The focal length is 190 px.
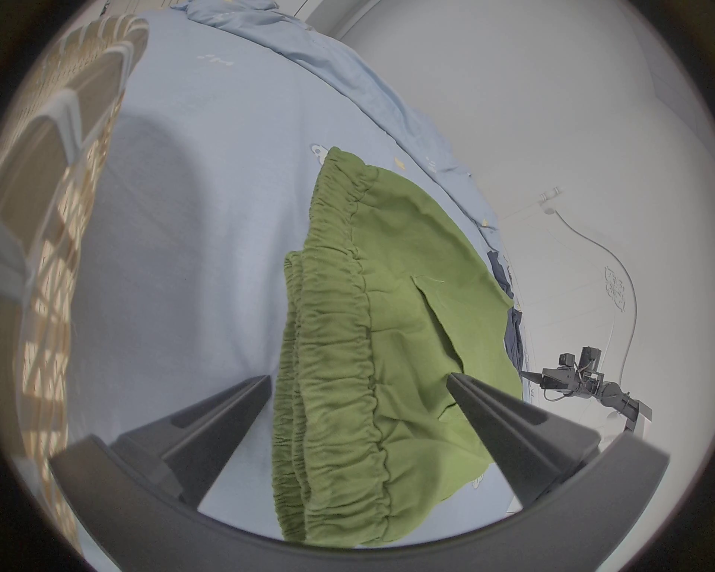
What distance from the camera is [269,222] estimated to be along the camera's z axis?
0.353 ft

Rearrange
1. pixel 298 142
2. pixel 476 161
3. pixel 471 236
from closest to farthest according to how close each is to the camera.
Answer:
1. pixel 298 142
2. pixel 471 236
3. pixel 476 161

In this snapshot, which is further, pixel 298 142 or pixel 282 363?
pixel 298 142

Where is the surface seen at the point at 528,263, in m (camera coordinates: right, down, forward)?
(0.980, -0.133, 0.872)

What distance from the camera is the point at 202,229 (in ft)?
0.263

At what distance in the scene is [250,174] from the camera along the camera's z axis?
4.24 inches

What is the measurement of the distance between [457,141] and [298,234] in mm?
1633

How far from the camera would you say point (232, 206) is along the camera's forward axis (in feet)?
0.310

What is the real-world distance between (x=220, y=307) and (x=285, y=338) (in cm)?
3.5

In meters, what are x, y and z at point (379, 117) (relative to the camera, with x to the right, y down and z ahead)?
(0.048, -0.364, 0.332)

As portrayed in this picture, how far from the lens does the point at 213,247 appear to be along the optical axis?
82mm

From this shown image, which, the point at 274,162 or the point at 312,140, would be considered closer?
the point at 274,162

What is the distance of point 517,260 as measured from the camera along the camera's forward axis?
3.069 ft

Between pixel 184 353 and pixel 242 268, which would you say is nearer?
pixel 184 353

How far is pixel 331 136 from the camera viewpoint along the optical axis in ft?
0.623

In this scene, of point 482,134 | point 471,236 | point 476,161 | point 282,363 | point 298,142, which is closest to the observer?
point 282,363

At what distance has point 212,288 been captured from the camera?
0.077m

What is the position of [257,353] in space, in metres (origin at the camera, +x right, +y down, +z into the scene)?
(-0.047, 0.032, 0.082)

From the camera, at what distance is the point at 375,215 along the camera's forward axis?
12.2cm

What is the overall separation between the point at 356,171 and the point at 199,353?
0.398ft

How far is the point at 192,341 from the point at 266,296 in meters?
0.042

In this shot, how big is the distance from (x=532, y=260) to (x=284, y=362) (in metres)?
1.302

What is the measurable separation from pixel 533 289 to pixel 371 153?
111.8 centimetres
